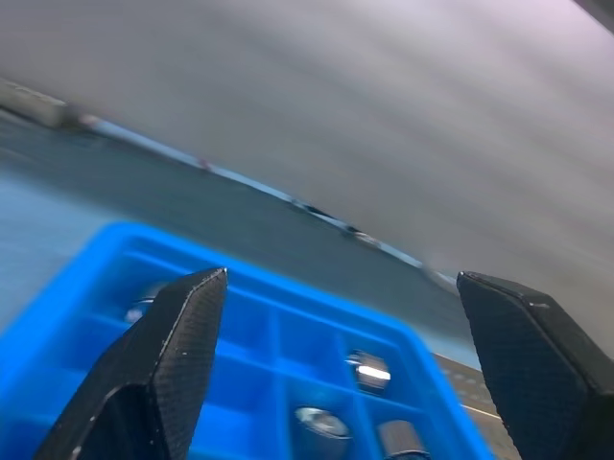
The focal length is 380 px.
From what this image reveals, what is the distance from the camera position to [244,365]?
7.94 inches

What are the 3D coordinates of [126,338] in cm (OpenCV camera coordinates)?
(-3.3, 1.9, 6.8)

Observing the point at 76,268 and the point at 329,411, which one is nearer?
the point at 76,268

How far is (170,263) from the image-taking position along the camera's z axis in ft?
0.750

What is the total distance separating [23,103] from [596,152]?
80.8 cm

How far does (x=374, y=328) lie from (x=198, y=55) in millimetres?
394

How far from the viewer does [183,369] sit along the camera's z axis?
72 millimetres

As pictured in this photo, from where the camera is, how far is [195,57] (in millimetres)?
466

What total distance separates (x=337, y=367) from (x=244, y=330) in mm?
65

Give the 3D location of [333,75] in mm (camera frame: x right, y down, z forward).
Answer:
(35, -218, 511)

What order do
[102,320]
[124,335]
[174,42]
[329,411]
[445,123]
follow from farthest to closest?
[445,123], [174,42], [329,411], [102,320], [124,335]

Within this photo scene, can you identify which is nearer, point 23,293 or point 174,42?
point 23,293

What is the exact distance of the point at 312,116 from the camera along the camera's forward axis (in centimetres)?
53.4

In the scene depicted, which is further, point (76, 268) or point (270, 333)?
point (270, 333)

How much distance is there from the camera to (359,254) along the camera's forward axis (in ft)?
1.862

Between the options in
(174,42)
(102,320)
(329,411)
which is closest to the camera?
(102,320)

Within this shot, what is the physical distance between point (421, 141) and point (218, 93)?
304 millimetres

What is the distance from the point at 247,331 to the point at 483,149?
50.6cm

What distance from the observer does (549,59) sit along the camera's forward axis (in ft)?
1.737

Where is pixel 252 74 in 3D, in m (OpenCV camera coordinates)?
(-0.071, -0.211, 0.491)

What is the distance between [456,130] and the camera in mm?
571

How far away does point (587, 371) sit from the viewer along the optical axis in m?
0.062

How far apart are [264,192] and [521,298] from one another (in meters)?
0.546
